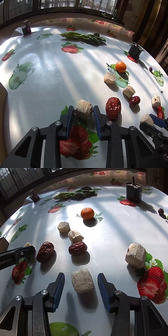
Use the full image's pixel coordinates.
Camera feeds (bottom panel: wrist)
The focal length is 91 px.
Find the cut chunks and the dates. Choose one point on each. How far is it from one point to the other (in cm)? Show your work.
Cut chunks: at (82, 281), depth ≈ 10.5 cm
Dates: at (45, 251), depth ≈ 15.7 cm
Offset across the image ≈ 7.5 cm
Depth offset = 15.7 − 10.5 = 5.2 cm
Distance = √(offset across the image² + depth offset²) = √(7.5² + 5.2²) = 9.1 cm
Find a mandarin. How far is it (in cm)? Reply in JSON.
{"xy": [87, 213], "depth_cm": 19.8}
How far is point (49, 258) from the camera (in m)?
0.17
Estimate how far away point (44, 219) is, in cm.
27.8
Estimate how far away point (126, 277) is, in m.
0.11
